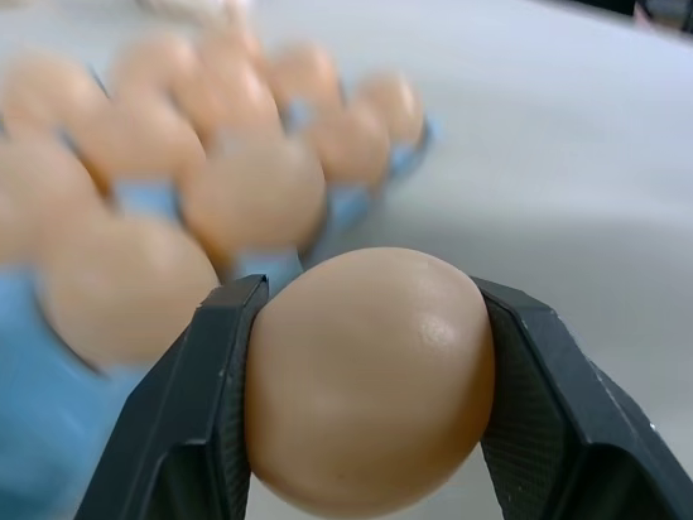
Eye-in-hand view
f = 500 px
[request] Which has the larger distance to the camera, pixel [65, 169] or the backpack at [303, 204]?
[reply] Not visible
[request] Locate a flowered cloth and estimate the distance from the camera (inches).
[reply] Not in frame
